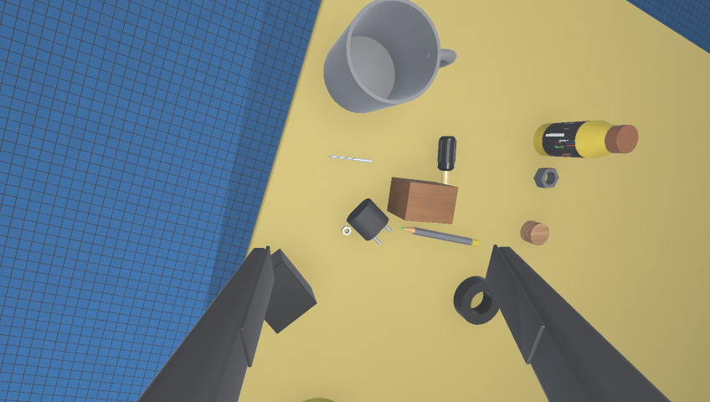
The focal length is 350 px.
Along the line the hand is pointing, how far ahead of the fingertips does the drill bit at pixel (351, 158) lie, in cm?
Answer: 28.2 cm
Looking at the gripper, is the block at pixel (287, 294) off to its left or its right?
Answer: left
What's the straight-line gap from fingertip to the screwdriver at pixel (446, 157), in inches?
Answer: 12.7 in
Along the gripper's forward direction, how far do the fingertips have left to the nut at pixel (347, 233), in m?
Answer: 0.249 m
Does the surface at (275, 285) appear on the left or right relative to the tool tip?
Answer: left
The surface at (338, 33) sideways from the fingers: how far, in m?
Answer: 0.022 m to the left
